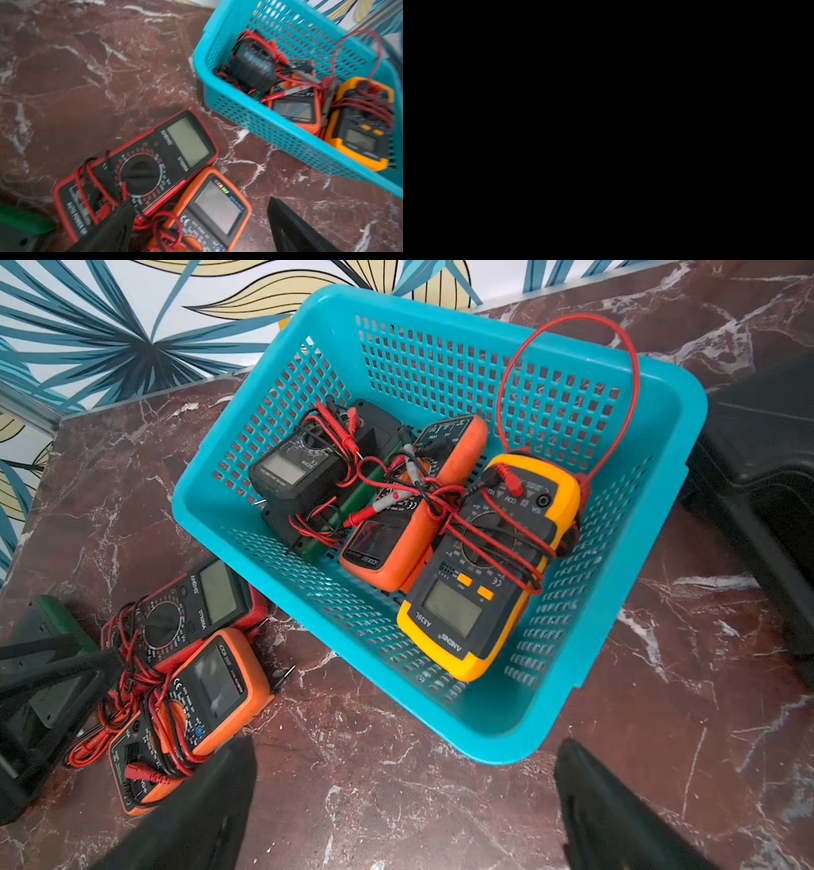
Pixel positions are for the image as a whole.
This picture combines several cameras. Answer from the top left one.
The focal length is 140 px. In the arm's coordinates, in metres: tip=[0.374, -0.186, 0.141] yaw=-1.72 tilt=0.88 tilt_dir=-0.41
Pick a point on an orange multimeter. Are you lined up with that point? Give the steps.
Orange multimeter: pixel (215, 209)
Where the gripper would land if lowered straight down: (178, 195)
Error right in the picture ≈ 0.044 m
Error up in the picture ≈ -0.015 m
Picture right, in the arm's axes = (cos(yaw), sin(yaw)) = (cos(-1.72), sin(-1.72)) = (-0.149, -0.989)
Picture up, in the arm's axes = (-sin(yaw), cos(yaw)) = (0.989, -0.149)
Move = error right * picture right + error up * picture up = 0.044 * (-0.149, -0.989) + (-0.015) * (0.989, -0.149) = (-0.021, -0.041) m
New position = tip + move = (0.374, -0.186) + (-0.021, -0.041) = (0.353, -0.227) m
Length of the move = sqrt((-0.021)^2 + (-0.041)^2) = 0.046 m
Lined up (within 0.02 m)? 0.046 >= 0.02, so no
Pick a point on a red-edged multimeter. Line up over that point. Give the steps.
Red-edged multimeter: pixel (153, 161)
Where the gripper would land if lowered straight down: (178, 195)
Error right in the picture ≈ -0.036 m
Error up in the picture ≈ 0.037 m
Picture right, in the arm's axes = (cos(yaw), sin(yaw)) = (cos(-1.72), sin(-1.72)) = (-0.149, -0.989)
Picture up, in the arm's axes = (-sin(yaw), cos(yaw)) = (0.989, -0.149)
Move = error right * picture right + error up * picture up = -0.036 * (-0.149, -0.989) + 0.037 * (0.989, -0.149) = (0.042, 0.030) m
New position = tip + move = (0.374, -0.186) + (0.042, 0.030) = (0.416, -0.156) m
Length of the move = sqrt(0.042^2 + 0.030^2) = 0.052 m
Lined up to begin with (within 0.02 m)? 0.052 >= 0.02, so no
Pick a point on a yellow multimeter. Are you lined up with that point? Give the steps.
Yellow multimeter: pixel (360, 135)
Where the gripper would land if lowered straight down: (178, 195)
Error right in the picture ≈ 0.264 m
Error up in the picture ≈ 0.075 m
Picture right, in the arm's axes = (cos(yaw), sin(yaw)) = (cos(-1.72), sin(-1.72)) = (-0.149, -0.989)
Picture up, in the arm's axes = (-sin(yaw), cos(yaw)) = (0.989, -0.149)
Move = error right * picture right + error up * picture up = 0.264 * (-0.149, -0.989) + 0.075 * (0.989, -0.149) = (0.035, -0.272) m
New position = tip + move = (0.374, -0.186) + (0.035, -0.272) = (0.409, -0.458) m
Length of the move = sqrt(0.035^2 + (-0.272)^2) = 0.274 m
Lined up (within 0.02 m)? 0.274 >= 0.02, so no
